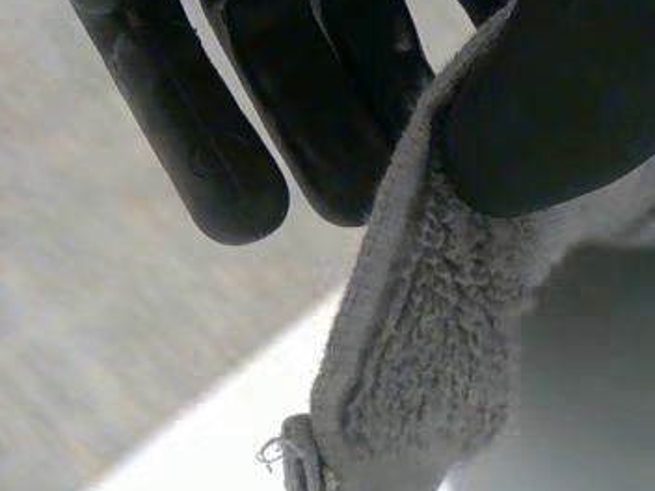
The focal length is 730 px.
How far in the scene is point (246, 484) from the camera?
1.603ft

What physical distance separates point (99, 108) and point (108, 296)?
0.150 meters

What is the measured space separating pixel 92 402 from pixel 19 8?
0.315 m

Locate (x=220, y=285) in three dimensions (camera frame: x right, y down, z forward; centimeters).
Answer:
(-8.7, 3.3, 63.3)

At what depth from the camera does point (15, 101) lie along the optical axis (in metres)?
0.587

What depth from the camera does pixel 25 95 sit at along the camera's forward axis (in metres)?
0.587

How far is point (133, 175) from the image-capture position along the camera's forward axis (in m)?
0.608

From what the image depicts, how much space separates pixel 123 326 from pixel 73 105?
181 millimetres

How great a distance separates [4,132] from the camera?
0.590m

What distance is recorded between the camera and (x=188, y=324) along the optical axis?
2.085 ft

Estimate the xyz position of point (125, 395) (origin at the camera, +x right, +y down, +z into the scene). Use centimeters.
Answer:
(-16.5, 12.5, 63.9)

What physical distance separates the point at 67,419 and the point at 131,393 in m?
0.053

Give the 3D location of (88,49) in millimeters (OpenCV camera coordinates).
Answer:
(-180, -151, 586)

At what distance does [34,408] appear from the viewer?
0.632 metres

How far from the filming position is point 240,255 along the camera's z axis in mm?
628

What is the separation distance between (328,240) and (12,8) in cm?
29.7

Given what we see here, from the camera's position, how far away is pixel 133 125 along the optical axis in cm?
60.1
